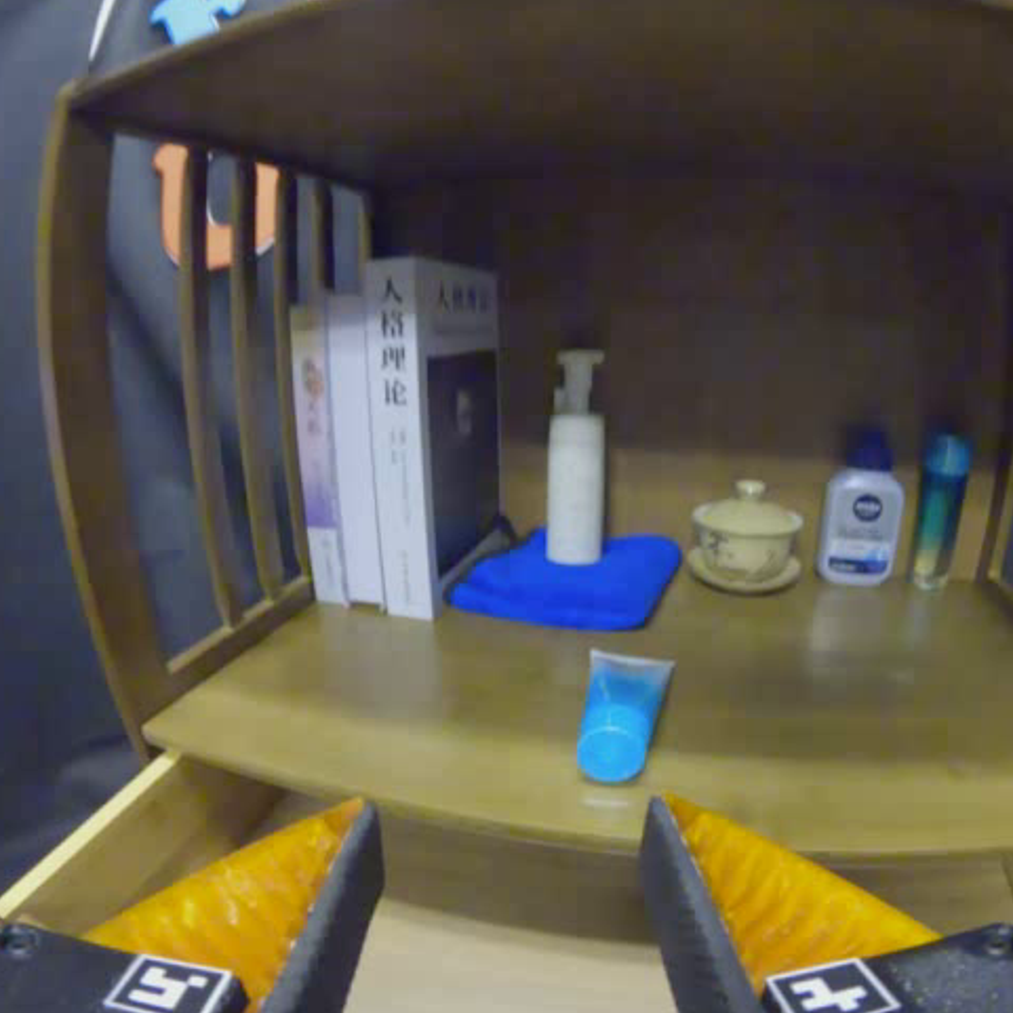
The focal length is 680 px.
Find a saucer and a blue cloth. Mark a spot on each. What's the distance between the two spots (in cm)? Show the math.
Saucer: at (759, 586), depth ≈ 47.4 cm
Blue cloth: at (569, 584), depth ≈ 47.1 cm
Offset in the image plane ≈ 13.9 cm
Depth offset = 47.4 - 47.1 = 0.3 cm
Distance = √(offset in the image plane² + depth offset²) = √(13.9² + 0.3²) = 13.9 cm
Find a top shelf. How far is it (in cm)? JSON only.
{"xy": [679, 49], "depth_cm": 23.5}
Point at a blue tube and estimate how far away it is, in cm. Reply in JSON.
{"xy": [620, 714], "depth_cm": 28.9}
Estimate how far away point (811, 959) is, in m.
0.076
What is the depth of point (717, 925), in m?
0.091
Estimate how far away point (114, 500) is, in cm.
29.2
